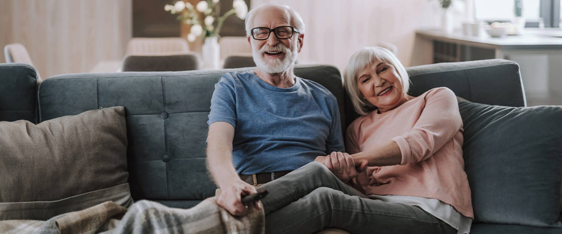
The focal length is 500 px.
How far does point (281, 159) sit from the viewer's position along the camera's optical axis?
5.65 feet

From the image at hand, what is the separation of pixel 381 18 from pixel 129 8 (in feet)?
8.15

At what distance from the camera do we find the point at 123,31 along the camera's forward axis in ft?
15.9

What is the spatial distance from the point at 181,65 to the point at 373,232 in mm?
1680

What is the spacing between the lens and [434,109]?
5.55ft

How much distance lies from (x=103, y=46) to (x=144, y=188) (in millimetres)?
3402

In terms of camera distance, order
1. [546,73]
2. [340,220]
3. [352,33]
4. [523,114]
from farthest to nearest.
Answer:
[352,33], [546,73], [523,114], [340,220]

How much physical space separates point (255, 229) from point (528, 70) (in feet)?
8.57

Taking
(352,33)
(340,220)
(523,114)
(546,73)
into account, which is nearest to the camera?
(340,220)

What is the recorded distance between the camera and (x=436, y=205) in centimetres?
156

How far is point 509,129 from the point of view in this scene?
66.7 inches

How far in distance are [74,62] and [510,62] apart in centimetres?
409

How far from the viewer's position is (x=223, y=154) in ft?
4.96

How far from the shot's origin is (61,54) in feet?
16.0

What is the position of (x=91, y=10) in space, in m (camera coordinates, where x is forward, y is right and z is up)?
(4.80, -1.81, 1.02)

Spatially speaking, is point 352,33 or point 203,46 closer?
point 203,46

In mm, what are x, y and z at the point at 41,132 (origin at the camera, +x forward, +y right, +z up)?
(1645, -784, -51)

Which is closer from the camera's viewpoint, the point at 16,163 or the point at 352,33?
the point at 16,163

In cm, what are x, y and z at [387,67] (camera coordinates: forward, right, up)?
(185, 39, 18)

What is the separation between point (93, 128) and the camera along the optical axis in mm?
1710

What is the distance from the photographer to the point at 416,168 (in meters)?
1.66

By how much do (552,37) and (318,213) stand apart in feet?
10.1
